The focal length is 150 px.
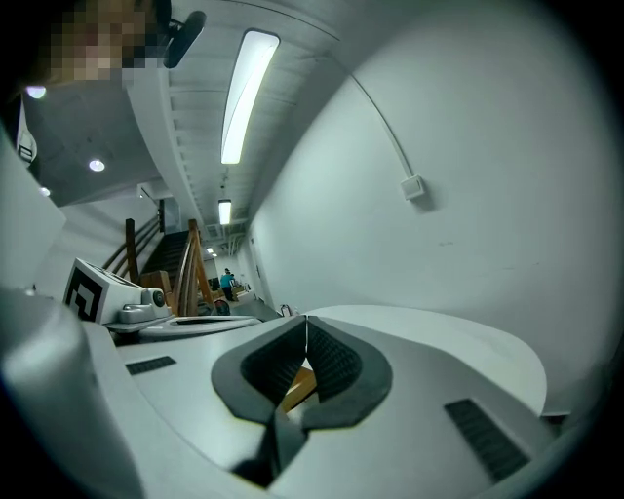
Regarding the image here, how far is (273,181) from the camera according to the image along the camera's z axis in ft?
6.097

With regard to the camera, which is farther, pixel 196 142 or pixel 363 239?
pixel 196 142

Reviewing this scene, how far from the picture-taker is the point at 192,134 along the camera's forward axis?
1.043 meters

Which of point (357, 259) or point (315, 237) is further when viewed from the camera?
point (315, 237)

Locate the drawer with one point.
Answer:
(297, 389)

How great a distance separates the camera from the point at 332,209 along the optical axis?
104.6cm

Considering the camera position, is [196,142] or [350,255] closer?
[350,255]

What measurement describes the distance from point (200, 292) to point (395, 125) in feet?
11.894

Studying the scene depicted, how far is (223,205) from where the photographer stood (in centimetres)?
223.0

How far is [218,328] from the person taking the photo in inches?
3.66

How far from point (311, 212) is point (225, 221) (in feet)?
8.212

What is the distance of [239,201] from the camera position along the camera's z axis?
297.3 cm

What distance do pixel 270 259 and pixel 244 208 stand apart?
1.698 m

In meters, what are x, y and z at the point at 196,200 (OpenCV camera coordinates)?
(-2.152, -0.871, 2.303)

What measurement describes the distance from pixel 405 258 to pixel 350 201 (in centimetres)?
47.6

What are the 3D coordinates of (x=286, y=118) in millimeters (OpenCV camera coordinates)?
(-270, -1402, 1302)

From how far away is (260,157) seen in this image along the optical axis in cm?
185.1

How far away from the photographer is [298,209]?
1448mm
